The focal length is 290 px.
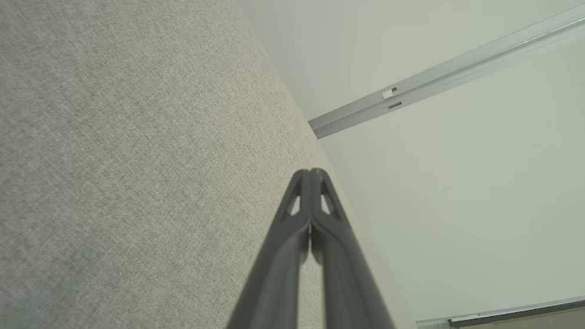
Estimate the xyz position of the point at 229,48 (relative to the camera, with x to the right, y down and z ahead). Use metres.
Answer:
(-0.065, -0.123, 0.300)

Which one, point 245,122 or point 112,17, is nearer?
point 112,17

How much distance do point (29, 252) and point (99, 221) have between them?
0.099 feet

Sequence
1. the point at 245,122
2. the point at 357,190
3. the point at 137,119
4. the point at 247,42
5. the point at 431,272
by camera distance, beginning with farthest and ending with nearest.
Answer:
the point at 431,272, the point at 357,190, the point at 247,42, the point at 245,122, the point at 137,119

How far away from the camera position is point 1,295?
0.11m

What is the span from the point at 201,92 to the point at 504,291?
125.5cm

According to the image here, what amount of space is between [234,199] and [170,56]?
0.394 feet

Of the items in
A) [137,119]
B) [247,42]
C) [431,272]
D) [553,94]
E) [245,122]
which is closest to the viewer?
[137,119]

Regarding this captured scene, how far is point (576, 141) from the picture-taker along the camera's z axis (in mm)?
671

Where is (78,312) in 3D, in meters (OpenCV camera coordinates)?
(-0.095, 0.066, 0.127)

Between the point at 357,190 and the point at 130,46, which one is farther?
the point at 357,190

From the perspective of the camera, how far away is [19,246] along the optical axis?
0.381 feet

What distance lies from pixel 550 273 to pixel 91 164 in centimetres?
129.6

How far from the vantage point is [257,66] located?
34.5cm

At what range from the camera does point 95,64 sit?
0.541 feet

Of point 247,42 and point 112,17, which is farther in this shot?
point 247,42

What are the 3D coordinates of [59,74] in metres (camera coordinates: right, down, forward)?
(-0.120, -0.047, 0.147)

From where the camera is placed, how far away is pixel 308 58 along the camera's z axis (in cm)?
69.3

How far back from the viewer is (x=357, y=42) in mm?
651

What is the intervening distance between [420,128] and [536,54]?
291 millimetres

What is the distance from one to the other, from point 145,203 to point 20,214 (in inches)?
2.21

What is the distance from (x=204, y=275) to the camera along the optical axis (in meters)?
0.19

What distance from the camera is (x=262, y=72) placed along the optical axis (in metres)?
0.35
